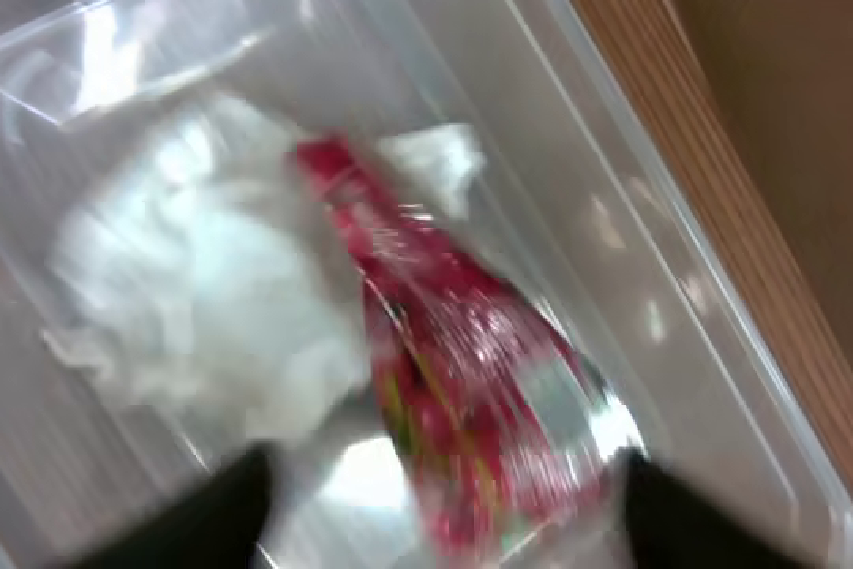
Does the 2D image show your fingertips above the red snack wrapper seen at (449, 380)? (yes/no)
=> no
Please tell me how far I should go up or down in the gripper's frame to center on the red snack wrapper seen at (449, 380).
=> 34 mm down
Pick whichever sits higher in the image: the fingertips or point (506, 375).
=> point (506, 375)
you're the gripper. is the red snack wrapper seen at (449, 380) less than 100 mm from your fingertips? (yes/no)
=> yes
